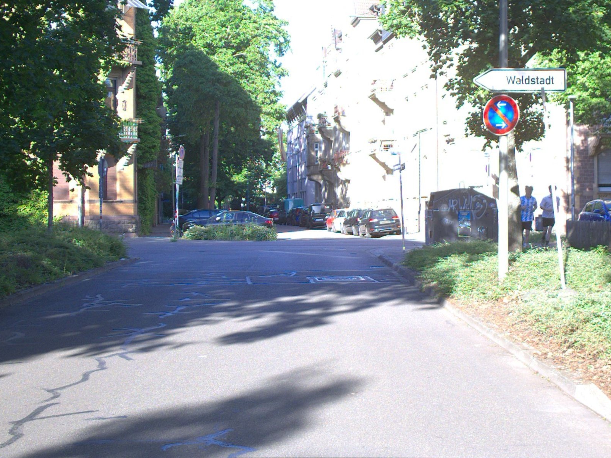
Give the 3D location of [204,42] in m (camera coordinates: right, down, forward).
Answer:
(-6.13, -11.23, 79.45)

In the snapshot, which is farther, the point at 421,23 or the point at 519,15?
the point at 421,23

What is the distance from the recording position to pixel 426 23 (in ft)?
89.6

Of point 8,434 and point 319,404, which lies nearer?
point 8,434

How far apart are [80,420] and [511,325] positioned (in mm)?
7793

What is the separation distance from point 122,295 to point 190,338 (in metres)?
8.16

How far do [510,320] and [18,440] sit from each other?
890 centimetres

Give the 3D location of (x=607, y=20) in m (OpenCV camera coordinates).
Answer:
(4.93, -3.38, 21.32)

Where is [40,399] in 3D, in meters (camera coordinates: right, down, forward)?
(-2.16, 1.38, 10.68)

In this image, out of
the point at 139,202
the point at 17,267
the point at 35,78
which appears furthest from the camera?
the point at 139,202

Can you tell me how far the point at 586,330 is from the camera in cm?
1292

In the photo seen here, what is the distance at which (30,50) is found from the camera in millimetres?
20842

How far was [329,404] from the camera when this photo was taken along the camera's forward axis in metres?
10.2

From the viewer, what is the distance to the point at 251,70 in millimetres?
79417

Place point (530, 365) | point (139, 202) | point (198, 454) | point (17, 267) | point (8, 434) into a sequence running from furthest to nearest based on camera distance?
point (139, 202), point (17, 267), point (530, 365), point (8, 434), point (198, 454)

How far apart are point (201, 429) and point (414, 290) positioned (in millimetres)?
15117

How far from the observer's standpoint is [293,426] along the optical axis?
30.2 feet

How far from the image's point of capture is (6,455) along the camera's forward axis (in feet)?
27.0

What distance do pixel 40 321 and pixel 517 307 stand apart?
6.61 meters

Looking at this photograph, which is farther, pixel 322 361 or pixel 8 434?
pixel 322 361

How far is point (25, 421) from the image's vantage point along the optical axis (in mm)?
9654

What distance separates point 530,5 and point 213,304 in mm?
7124

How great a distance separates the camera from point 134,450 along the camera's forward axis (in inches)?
327
